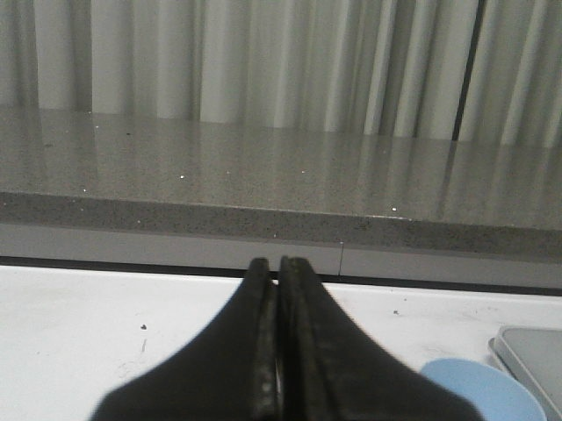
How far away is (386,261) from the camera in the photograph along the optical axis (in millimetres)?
560

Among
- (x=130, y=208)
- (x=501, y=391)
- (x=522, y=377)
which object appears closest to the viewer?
(x=501, y=391)

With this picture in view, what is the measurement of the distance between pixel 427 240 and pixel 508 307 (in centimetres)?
12.7

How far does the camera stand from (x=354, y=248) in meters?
0.549

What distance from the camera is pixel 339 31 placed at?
104.1cm

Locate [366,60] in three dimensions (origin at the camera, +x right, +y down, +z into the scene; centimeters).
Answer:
(21.4, -32.7, 108.8)

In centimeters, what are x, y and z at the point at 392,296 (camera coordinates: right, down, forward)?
(13.8, 13.2, 53.8)

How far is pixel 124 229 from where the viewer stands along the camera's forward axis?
1.748ft

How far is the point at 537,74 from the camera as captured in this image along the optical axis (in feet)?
3.527

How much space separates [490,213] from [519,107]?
26.28 inches

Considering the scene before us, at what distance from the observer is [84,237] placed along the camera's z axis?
53.6 centimetres

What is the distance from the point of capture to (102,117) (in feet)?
3.471

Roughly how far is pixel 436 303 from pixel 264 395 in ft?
1.708

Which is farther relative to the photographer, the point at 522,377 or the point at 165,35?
the point at 165,35

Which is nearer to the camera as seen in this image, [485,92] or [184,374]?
[184,374]

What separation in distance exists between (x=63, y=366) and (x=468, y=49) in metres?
1.072

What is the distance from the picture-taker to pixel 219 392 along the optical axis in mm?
59

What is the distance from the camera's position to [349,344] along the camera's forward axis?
77 mm

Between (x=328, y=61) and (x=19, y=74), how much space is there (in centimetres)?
76.4

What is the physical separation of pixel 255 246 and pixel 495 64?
876 millimetres

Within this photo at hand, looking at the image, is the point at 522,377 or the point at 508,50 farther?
the point at 508,50

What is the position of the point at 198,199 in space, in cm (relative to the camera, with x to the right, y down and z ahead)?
(-10.5, 1.1, 54.0)

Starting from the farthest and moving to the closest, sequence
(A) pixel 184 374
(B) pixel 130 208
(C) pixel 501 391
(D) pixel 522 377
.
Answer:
(B) pixel 130 208, (D) pixel 522 377, (C) pixel 501 391, (A) pixel 184 374
